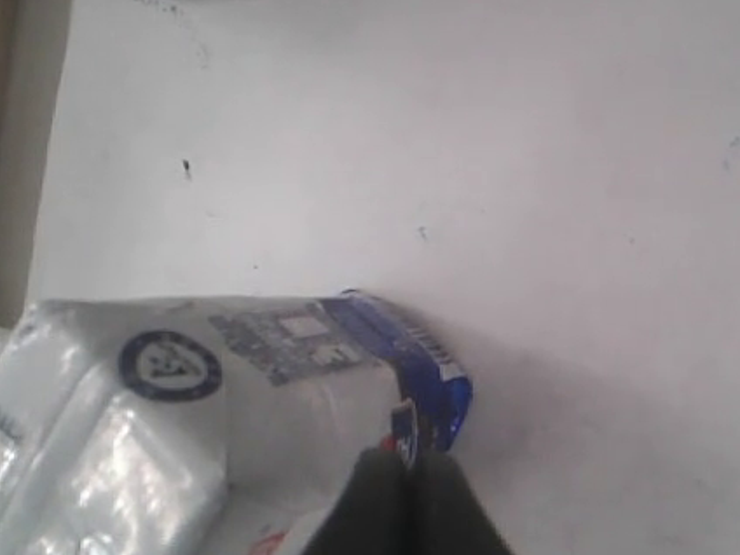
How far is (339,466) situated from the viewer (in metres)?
0.141

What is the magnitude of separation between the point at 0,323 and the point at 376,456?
0.607 ft

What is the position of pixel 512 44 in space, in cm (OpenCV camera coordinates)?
(3.2, -5.3, 19.5)

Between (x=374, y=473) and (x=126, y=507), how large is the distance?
3.4 centimetres

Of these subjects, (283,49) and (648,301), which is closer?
(648,301)

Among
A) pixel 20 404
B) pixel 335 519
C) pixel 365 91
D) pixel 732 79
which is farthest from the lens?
pixel 365 91

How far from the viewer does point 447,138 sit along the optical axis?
20.2cm

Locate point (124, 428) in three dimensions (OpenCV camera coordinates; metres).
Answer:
(-0.032, 0.020, 0.115)

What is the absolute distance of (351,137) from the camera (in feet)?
0.697

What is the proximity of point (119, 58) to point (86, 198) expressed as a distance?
0.040 m

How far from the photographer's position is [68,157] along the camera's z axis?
0.252m

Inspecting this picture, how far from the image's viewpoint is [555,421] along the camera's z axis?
0.627 feet

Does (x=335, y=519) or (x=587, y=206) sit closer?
(x=335, y=519)

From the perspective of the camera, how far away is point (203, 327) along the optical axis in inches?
5.22

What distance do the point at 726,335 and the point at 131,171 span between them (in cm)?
16.0

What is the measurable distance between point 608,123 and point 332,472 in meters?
0.099

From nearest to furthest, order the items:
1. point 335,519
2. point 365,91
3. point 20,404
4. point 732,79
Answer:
point 335,519 < point 20,404 < point 732,79 < point 365,91

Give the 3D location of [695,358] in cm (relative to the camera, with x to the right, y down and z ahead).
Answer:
(6.8, 1.7, 17.8)

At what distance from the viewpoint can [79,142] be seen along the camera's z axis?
25.0 centimetres

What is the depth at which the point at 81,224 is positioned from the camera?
25.0 cm

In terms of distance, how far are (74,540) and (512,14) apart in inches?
5.58

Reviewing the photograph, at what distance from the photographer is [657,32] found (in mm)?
181
